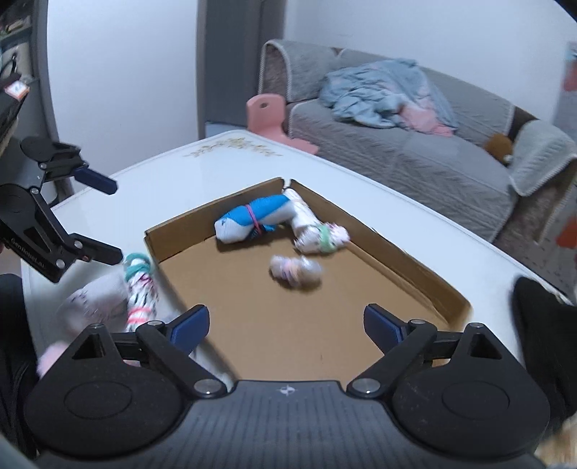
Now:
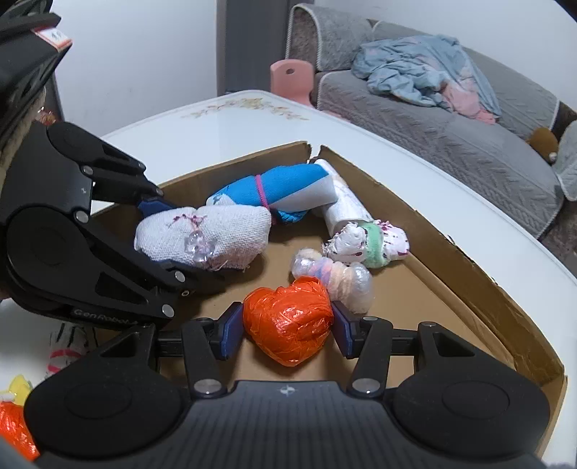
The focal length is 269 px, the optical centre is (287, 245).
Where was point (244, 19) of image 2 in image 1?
[219, 52]
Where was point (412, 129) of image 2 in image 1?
[373, 150]
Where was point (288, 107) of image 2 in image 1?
[266, 145]
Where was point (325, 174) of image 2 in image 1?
[289, 200]
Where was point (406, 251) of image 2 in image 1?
[348, 240]
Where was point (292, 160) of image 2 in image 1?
[271, 190]
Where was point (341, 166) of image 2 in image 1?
[303, 192]
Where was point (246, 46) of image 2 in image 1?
[221, 78]
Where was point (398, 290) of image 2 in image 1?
[344, 264]
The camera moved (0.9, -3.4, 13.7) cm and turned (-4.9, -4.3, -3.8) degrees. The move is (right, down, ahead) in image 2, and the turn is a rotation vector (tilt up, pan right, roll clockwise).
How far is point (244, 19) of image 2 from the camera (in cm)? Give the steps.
In image 1: (219, 52)
Lens distortion: too large to triangulate
Depth ≈ 149.7 cm
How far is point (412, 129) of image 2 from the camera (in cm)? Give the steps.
In image 1: (373, 150)
Lens distortion: too large to triangulate
Depth ≈ 89.1 cm
